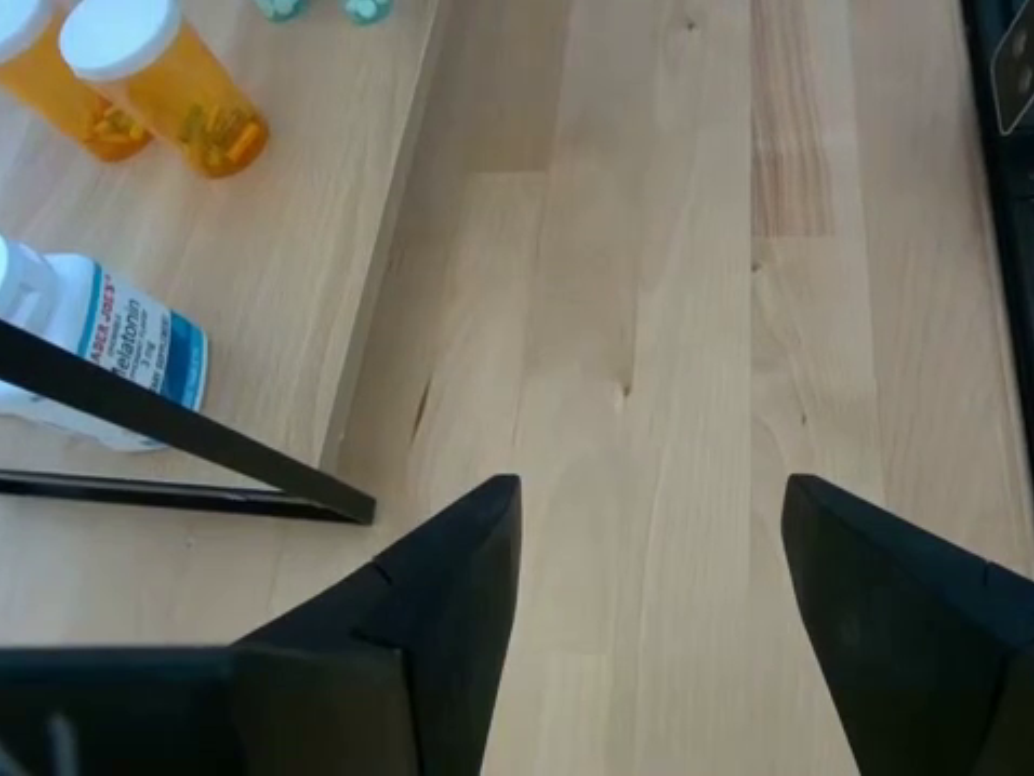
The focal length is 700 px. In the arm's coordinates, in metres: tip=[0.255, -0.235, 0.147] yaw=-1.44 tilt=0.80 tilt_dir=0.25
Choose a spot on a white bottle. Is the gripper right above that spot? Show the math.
White bottle: at (52, 292)
Going straight down, the gripper lands at: (671, 634)
Error right in the picture ≈ -0.178 m
Error up in the picture ≈ 0.087 m
Picture right, in the arm's axes = (cos(yaw), sin(yaw)) = (cos(-1.44), sin(-1.44)) = (0.130, -0.991)
Picture up, in the arm's axes = (-sin(yaw), cos(yaw)) = (0.991, 0.130)
Move = error right × picture right + error up × picture up = -0.178 × (0.130, -0.991) + 0.087 × (0.991, 0.130) = (0.063, 0.188) m
Target = tip + move = (0.255, -0.235) + (0.063, 0.188) = (0.318, -0.047) m
Length of the move = √(0.063² + 0.188²) = 0.198 m
Lined up (within 0.02 m)? 0.198 ≥ 0.02, so no
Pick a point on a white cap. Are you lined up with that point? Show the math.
White cap: at (120, 31)
Going straight down, the gripper lands at: (671, 634)
Error right in the picture ≈ -0.189 m
Error up in the picture ≈ 0.200 m
Picture right, in the arm's axes = (cos(yaw), sin(yaw)) = (cos(-1.44), sin(-1.44)) = (0.130, -0.991)
Picture up, in the arm's axes = (-sin(yaw), cos(yaw)) = (0.991, 0.130)
Move = error right × picture right + error up × picture up = -0.189 × (0.130, -0.991) + 0.200 × (0.991, 0.130) = (0.174, 0.213) m
Target = tip + move = (0.255, -0.235) + (0.174, 0.213) = (0.429, -0.022) m
Length of the move = √(0.174² + 0.213²) = 0.275 m
Lined up (within 0.02 m)? 0.275 ≥ 0.02, so no
